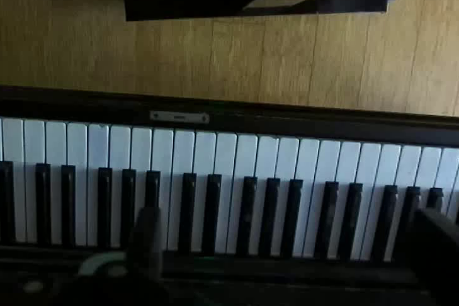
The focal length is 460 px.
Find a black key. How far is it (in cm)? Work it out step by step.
Pixel: (332, 187)
Edges: (319, 258), (333, 182)
Size in pixels = sqrt((333 - 319)^2 + (258 - 182)^2) = 77 px
Physical size ≈ 9.6 cm
Distance from the camera = focal length * physical size / size in pixels = 460 * 9.6 / 77 = 57.4 cm
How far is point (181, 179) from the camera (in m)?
0.534
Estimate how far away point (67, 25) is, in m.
1.226
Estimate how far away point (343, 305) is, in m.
0.534
